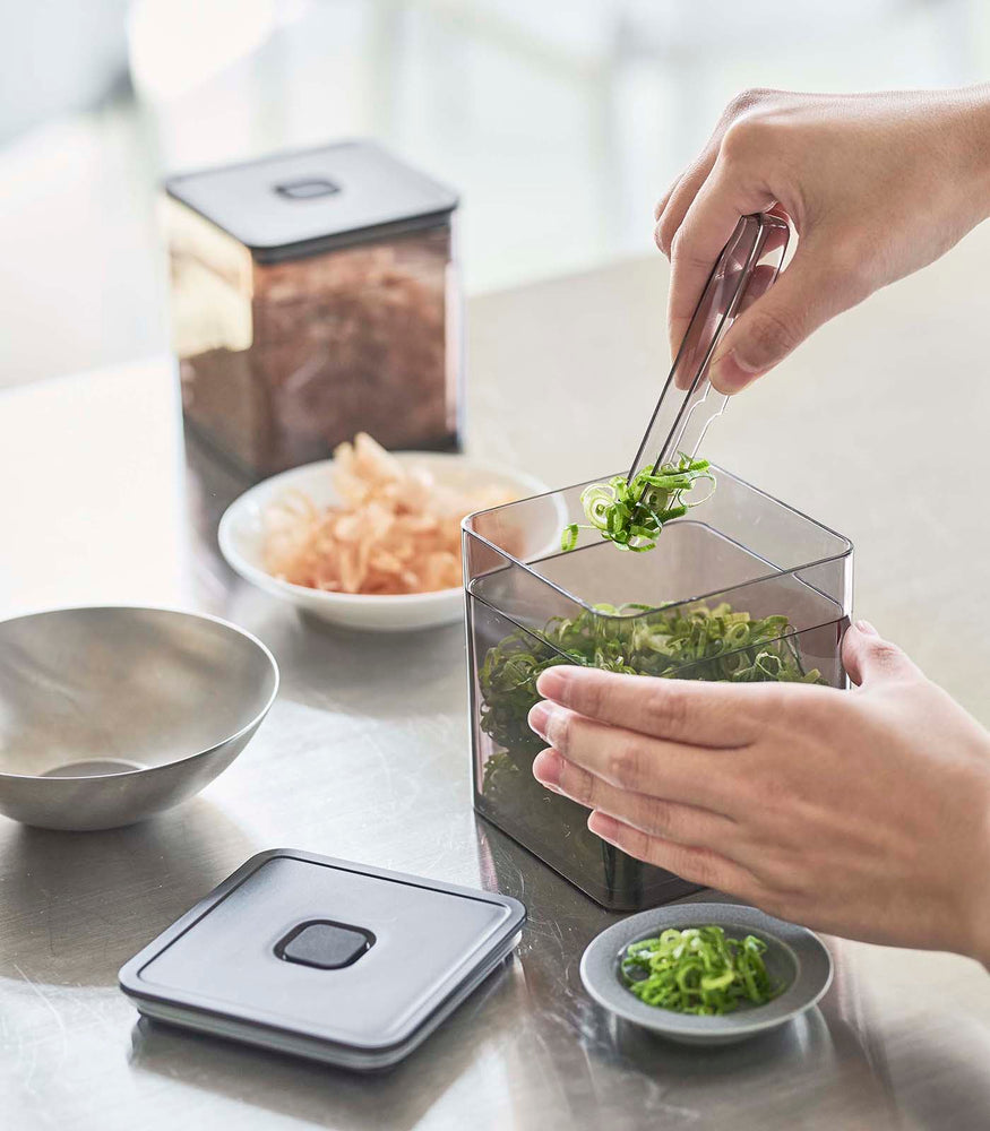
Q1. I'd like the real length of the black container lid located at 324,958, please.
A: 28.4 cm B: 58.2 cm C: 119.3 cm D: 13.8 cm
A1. D: 13.8 cm

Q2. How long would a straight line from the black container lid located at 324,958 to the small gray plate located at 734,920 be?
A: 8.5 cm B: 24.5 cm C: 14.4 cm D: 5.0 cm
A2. C: 14.4 cm

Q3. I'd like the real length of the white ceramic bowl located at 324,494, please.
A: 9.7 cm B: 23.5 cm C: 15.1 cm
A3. C: 15.1 cm

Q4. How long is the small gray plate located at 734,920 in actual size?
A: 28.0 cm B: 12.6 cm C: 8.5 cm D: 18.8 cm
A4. C: 8.5 cm

